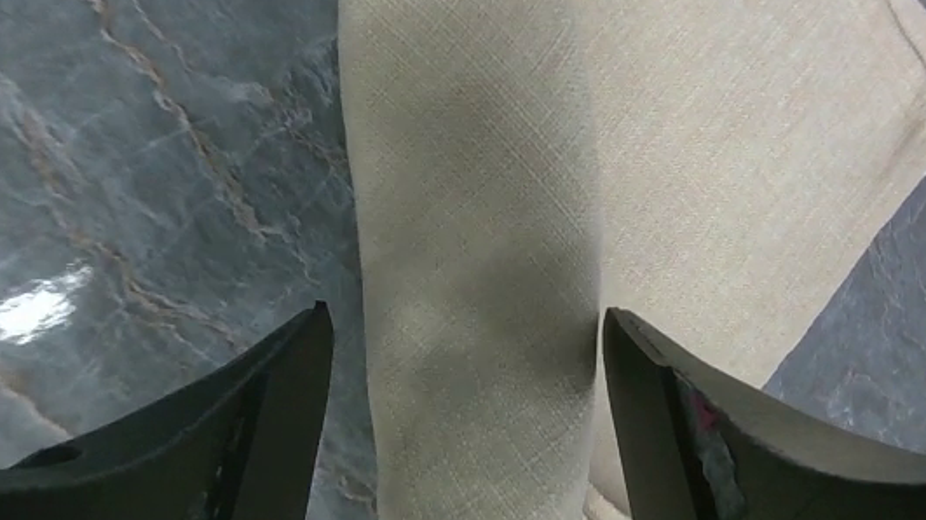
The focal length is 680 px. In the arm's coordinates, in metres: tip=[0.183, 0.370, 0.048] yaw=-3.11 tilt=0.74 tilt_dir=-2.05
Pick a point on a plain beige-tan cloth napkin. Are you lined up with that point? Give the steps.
Plain beige-tan cloth napkin: pixel (649, 75)
Going straight down, the gripper lands at: (465, 325)
Error right in the picture ≈ 0.070 m
Error up in the picture ≈ 0.052 m
Picture right, in the arm's axes = (cos(yaw), sin(yaw)) = (cos(-3.11), sin(-3.11)) = (-1.000, -0.032)
Picture up, in the arm's axes = (-sin(yaw), cos(yaw)) = (0.032, -1.000)
Move = error right * picture right + error up * picture up = 0.070 * (-1.000, -0.032) + 0.052 * (0.032, -1.000) = (-0.068, -0.054) m
Goal = tip + move = (0.183, 0.370) + (-0.068, -0.054) = (0.115, 0.316) m
Distance to move = sqrt((-0.068)^2 + (-0.054)^2) = 0.087 m
Lined up (within 0.02 m)? 0.087 >= 0.02, so no
